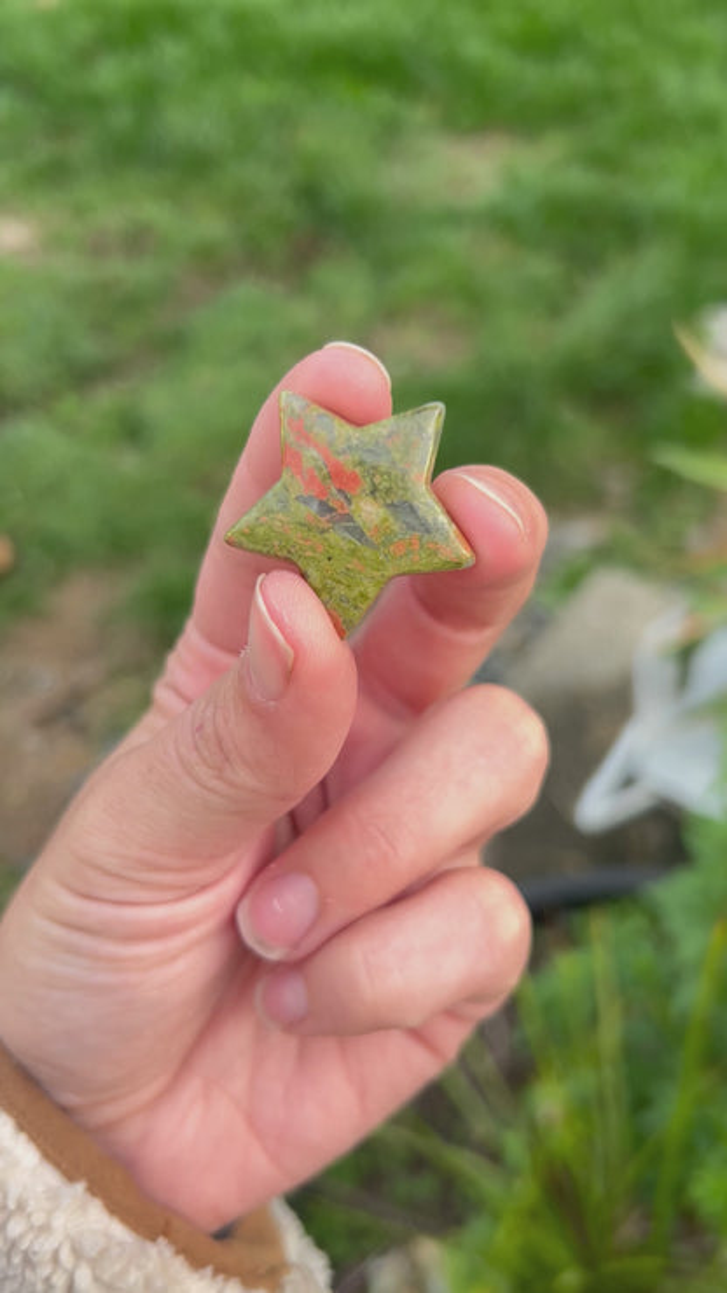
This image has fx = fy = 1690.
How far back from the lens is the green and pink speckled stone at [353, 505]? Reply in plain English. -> In this image, the depth of the green and pink speckled stone at [353, 505] is roughly 0.217m.
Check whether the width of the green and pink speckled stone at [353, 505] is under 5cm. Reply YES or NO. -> YES
